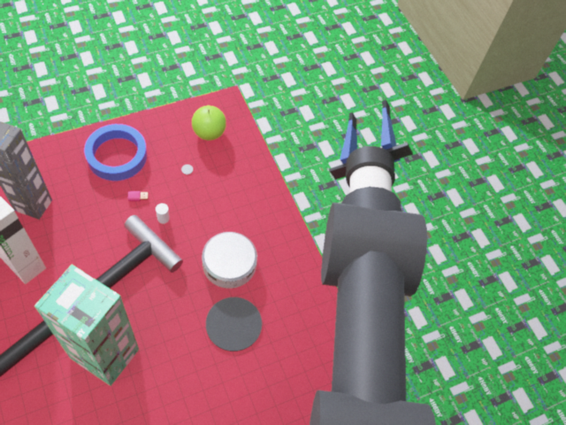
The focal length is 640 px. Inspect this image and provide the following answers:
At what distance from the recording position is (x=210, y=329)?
955 mm

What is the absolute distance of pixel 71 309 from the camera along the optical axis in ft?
2.447

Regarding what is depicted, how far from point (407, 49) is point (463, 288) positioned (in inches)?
36.60

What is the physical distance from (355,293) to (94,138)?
0.591 meters

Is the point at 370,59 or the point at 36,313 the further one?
the point at 370,59

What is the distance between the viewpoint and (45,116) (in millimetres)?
2020

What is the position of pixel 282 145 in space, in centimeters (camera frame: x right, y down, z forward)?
(-0.1, -21.3, 204.1)

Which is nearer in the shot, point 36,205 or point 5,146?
point 5,146

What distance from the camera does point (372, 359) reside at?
64.9cm

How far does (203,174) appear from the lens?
1.096 metres

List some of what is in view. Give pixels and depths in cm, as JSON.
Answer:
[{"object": "can", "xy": [229, 259], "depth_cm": 98.1}, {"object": "coaster", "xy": [233, 324], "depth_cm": 96.3}, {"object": "box", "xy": [89, 324], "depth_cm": 73.9}, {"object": "hammer", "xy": [107, 278], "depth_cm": 96.0}]

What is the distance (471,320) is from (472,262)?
18.2 cm

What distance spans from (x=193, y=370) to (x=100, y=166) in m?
0.375

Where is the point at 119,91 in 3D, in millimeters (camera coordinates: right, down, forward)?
(-535, -396, 2094)

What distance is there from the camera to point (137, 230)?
1004mm

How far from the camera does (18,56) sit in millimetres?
2132

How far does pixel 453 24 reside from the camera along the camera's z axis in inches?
83.30

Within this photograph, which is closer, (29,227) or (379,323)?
(379,323)
